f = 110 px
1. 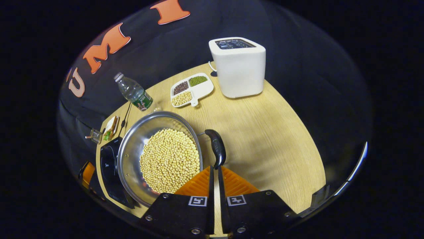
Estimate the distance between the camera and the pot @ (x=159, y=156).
The depth is 0.259 metres.

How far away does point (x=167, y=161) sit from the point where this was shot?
0.244 metres from the camera.

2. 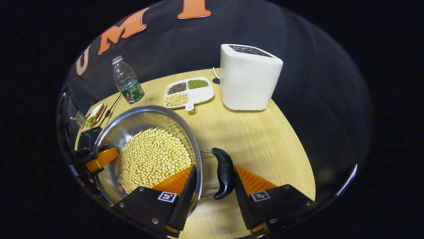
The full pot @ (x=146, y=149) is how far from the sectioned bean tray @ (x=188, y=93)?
The distance is about 0.216 metres.

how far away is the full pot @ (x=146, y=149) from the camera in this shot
Approximately 0.200 metres.

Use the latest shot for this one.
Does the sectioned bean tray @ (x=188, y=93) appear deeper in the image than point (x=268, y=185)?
Yes.

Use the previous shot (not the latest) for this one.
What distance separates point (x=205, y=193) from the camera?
Somewhere near 0.082 metres.

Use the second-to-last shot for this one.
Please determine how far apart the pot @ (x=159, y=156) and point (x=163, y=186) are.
Looks like 0.092 metres.

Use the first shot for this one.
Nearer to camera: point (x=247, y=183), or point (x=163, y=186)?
Point (x=247, y=183) is nearer the lens.

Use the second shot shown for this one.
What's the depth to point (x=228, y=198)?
Around 0.150 metres.

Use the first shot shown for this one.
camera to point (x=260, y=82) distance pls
That's 0.232 metres.

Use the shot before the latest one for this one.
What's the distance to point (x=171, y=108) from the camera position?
0.352 metres or so.

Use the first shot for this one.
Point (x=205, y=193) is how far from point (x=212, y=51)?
Around 0.277 metres.

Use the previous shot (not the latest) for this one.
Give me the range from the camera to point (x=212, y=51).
Approximately 0.182 metres.

